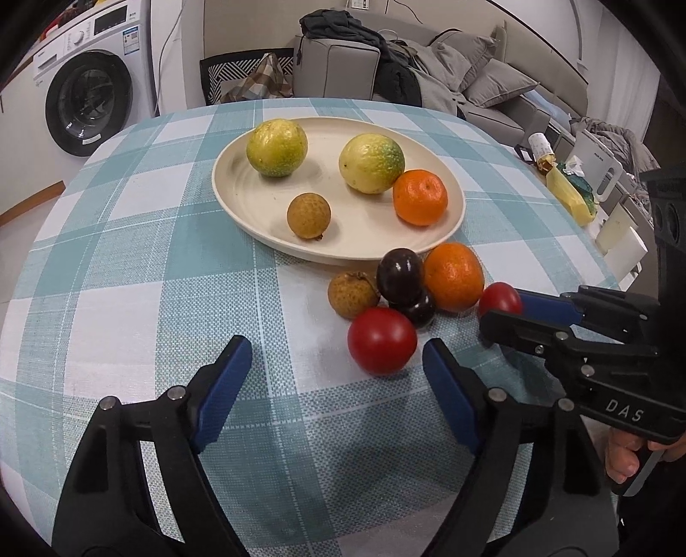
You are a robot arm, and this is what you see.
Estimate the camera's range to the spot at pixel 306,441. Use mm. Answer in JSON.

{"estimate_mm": 100}

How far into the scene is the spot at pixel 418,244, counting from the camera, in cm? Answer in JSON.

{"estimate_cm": 17.4}

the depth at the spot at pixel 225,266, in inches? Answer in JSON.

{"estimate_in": 6.0}

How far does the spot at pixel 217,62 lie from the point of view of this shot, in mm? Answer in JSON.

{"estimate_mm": 985}

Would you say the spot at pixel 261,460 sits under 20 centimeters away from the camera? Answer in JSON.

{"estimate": true}

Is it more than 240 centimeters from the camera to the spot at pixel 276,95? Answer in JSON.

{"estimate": false}

